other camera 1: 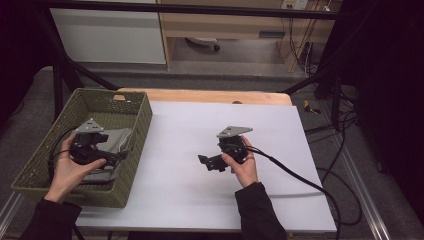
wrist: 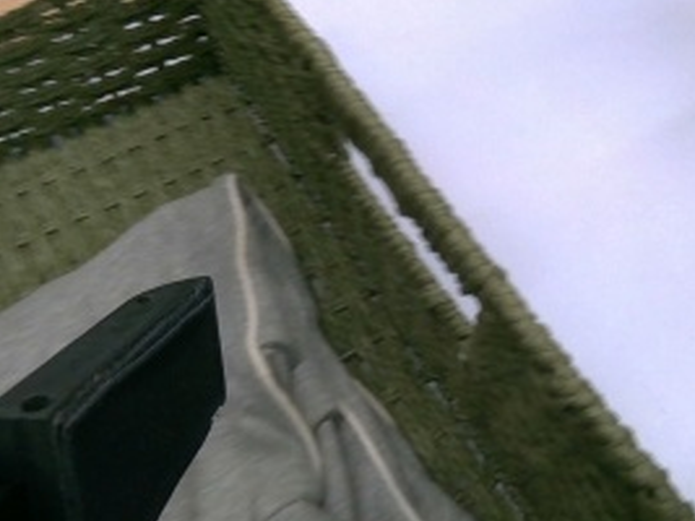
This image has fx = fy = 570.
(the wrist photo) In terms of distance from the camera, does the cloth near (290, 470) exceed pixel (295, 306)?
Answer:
No
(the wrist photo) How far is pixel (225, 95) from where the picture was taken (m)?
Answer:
Close to 0.309m.
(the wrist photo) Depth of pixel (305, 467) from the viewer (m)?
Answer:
The camera is 0.181m from pixel (305, 467).
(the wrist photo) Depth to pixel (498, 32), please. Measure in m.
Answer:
It's 0.331m away.
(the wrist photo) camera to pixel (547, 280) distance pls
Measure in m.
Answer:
0.248m or so.
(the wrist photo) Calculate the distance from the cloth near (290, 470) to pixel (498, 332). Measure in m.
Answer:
I'd say 0.090m.
